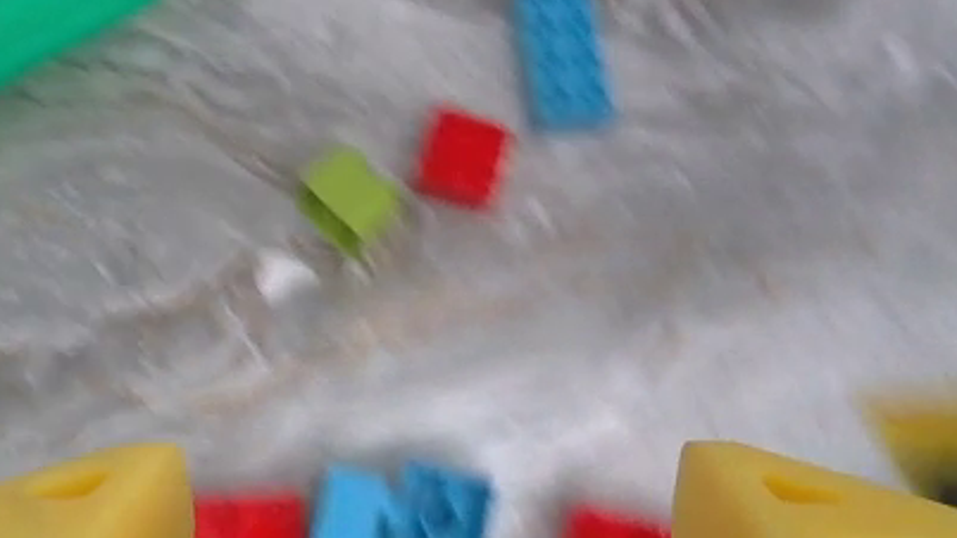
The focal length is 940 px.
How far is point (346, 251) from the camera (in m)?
0.357
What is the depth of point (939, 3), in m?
0.450
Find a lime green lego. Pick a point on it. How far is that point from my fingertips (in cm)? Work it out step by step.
Where the fingertips would meet: pixel (429, 495), depth ≈ 9.3 cm
Lime green lego: pixel (348, 201), depth ≈ 33.3 cm
Ahead = object depth − fingertip depth = 33.3 − 9.3 = 24.0 cm
Right of the fingertips ≈ -2.5 cm
Down from the fingertips ≈ -1.5 cm
Straight-line distance = √(ahead² + right² + down²) = √(24.0² + (-2.5)² + (-1.5)²) = 24.2 cm
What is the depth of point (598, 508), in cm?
33.2
